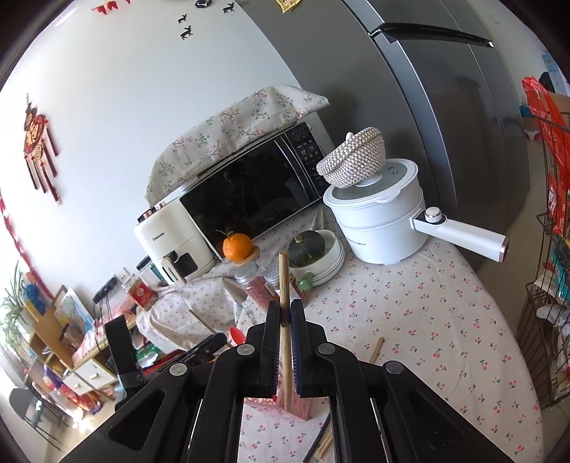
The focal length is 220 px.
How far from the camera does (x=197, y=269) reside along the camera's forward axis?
2.427ft

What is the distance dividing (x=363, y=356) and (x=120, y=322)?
363mm

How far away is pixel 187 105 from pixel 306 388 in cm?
104.9

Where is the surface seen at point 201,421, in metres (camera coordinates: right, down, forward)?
(-0.023, 0.046, 0.043)

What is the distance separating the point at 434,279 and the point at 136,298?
38.22 inches

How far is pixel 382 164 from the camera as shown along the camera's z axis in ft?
1.348

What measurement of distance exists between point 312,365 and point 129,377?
202 millimetres

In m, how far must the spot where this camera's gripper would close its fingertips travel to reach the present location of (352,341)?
0.302

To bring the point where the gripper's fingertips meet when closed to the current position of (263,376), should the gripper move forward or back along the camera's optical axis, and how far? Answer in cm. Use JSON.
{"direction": "back", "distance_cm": 6.0}

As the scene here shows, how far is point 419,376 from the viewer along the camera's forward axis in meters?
0.247

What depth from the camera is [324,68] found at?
54.3 cm

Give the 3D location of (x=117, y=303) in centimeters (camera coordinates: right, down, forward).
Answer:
(-89.7, 27.9, 88.5)

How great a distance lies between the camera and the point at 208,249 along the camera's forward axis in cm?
77.6

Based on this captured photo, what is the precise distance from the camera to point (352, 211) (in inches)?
16.29

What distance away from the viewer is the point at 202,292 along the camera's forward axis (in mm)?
714

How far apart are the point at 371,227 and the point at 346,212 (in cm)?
6.0

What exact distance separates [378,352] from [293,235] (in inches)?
19.49

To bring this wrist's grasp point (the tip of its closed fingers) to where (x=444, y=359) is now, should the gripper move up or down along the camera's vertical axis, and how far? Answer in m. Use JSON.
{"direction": "down", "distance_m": 0.130}

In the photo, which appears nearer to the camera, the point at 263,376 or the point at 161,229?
the point at 263,376

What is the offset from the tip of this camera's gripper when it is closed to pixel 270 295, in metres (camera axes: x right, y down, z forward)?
(-0.038, 0.069, 0.377)

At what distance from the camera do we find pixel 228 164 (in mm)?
579

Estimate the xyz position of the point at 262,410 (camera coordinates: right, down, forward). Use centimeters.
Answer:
(-3.8, 24.7, 27.4)

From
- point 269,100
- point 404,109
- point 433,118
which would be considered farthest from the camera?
point 269,100

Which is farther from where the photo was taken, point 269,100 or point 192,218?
point 192,218

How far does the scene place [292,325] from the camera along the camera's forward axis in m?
0.103

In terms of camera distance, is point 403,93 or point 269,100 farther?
point 269,100

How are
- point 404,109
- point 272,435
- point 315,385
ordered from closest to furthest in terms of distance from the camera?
point 315,385
point 272,435
point 404,109
